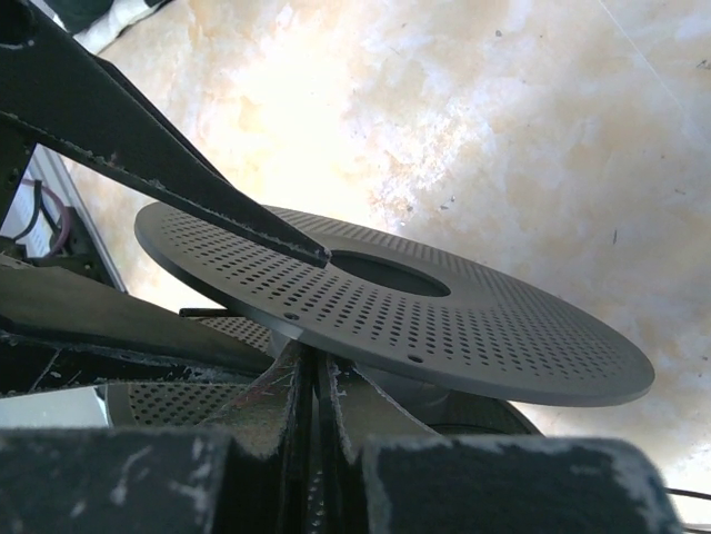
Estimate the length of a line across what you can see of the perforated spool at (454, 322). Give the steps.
True span ≈ 15.8 cm
Opposite edges: (135, 226), (651, 381)
Span in the image = √((651 − 135)² + (381 − 226)²) = 539 px
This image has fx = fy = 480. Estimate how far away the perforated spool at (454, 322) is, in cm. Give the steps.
Depth = focal length × true span / span in the image = 480 × 15.8 / 539 = 14.1 cm
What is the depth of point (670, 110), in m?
0.222
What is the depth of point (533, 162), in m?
0.259
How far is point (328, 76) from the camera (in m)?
0.343
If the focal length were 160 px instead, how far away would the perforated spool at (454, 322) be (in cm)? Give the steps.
Depth = focal length × true span / span in the image = 160 × 15.8 / 539 = 4.7 cm
